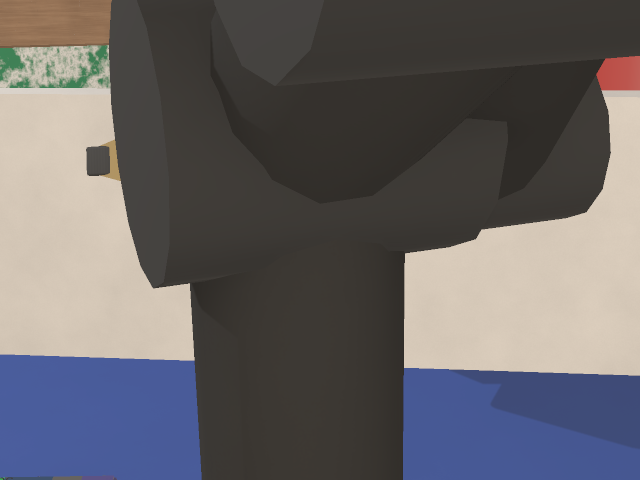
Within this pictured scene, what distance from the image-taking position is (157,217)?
25.0 centimetres

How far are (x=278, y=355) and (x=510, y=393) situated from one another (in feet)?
0.988

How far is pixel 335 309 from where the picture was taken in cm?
26.4

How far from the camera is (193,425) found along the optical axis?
0.518 m

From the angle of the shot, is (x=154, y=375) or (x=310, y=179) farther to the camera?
(x=154, y=375)

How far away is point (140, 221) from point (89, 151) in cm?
37.7

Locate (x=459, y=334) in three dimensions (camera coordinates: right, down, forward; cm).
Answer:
(9.0, 6.1, 69.3)

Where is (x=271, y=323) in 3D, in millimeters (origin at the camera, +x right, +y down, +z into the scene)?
(-12, 21, 265)

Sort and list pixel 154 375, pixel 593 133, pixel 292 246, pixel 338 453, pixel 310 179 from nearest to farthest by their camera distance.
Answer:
pixel 310 179, pixel 292 246, pixel 338 453, pixel 593 133, pixel 154 375

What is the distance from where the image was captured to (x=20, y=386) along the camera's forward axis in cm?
56.1

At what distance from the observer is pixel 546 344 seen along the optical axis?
0.688 meters

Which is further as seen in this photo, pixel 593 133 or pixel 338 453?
pixel 593 133

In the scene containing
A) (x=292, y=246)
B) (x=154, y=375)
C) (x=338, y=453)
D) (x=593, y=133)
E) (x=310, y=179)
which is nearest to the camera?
(x=310, y=179)

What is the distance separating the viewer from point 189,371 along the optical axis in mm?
575

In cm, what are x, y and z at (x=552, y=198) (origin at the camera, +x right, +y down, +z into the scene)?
(9.6, -1.7, 44.2)

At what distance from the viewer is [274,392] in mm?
271

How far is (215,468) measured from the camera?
290mm

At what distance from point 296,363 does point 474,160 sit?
6.7cm

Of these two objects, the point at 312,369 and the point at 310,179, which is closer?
the point at 310,179

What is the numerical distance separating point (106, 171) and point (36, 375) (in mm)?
127

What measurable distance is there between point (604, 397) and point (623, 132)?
17.9 centimetres

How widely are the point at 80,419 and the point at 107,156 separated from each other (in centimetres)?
16.9

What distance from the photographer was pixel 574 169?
43.7 cm
